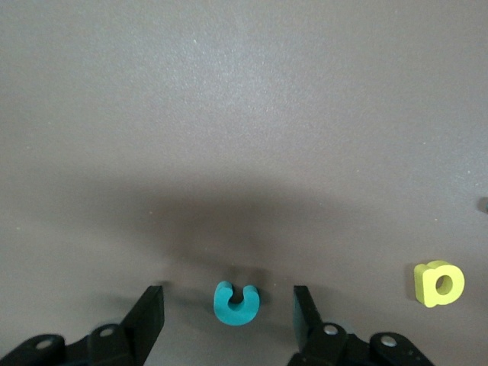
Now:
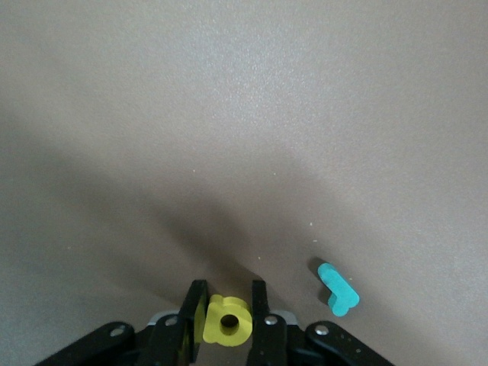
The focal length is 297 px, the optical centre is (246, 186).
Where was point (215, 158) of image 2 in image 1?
[371, 151]
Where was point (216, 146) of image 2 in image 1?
[369, 140]
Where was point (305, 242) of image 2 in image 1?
[469, 188]
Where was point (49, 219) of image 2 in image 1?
[249, 266]
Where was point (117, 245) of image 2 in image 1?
[314, 263]
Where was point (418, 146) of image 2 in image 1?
out of view
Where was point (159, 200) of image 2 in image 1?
[337, 208]
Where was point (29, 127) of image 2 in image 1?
[203, 195]
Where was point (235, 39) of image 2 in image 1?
[352, 42]
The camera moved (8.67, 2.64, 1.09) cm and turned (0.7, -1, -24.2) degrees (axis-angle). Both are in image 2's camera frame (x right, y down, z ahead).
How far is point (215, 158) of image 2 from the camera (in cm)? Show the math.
Match in image 1: (371, 151)
Lens distortion: small
Without the rotation = (371, 151) rotated by (-0.7, 1, 24.2) degrees = (380, 210)
Shift in x = 380 - 215 = 165 px
Pixels from centre = 380 - 246 = 134 px
Depth = (focal length * move right - pixels from centre * move ahead) / shift = (297 * 8.67 - 134 * 1.09) / 165 = (2574.99 - 146.06) / 165 = 2428.93 / 165 = 14.7 cm
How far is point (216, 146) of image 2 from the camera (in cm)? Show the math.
Match in image 1: (369, 140)
Lens distortion: small
Without the rotation = (369, 140) rotated by (-0.7, 1, 24.2) degrees = (382, 199)
Shift in x = 382 - 216 = 166 px
Pixels from centre = 382 - 246 = 136 px
Depth = (focal length * move right - pixels from centre * move ahead) / shift = (297 * 8.67 - 136 * 1.09) / 166 = (2574.99 - 148.24) / 166 = 2426.75 / 166 = 14.6 cm
